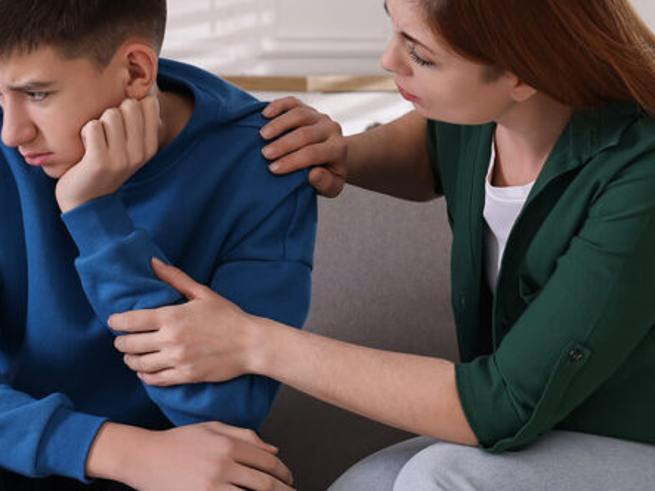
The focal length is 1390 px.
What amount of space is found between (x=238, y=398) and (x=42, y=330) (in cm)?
25

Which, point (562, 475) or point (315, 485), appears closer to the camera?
point (562, 475)

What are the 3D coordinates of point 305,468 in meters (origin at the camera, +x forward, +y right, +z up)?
(1.88, -0.03, -0.30)

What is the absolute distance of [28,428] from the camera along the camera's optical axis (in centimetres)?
136

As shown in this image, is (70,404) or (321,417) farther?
(321,417)

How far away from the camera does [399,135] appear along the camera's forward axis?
5.44 feet

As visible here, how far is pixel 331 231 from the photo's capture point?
1.93 metres

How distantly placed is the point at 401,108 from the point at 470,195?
2155 millimetres

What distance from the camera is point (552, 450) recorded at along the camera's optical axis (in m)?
1.36

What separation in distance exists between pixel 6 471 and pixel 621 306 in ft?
2.17

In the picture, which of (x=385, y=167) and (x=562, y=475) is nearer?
(x=562, y=475)

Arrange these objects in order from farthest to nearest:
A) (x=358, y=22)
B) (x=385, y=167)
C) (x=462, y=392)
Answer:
(x=358, y=22), (x=385, y=167), (x=462, y=392)

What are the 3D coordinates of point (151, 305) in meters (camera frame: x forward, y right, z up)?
(1.39, -0.18, -0.06)

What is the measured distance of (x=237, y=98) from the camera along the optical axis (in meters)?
1.59

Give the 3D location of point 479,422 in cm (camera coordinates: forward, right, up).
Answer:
(132, 14, -16)

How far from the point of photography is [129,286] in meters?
1.39

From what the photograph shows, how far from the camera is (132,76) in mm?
1461

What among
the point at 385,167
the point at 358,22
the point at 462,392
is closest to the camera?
the point at 462,392

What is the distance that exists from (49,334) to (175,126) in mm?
274

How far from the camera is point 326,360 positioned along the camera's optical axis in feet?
4.45

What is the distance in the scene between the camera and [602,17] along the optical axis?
1.32 meters

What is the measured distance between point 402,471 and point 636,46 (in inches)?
18.1

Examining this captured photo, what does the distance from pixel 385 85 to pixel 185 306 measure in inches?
71.7
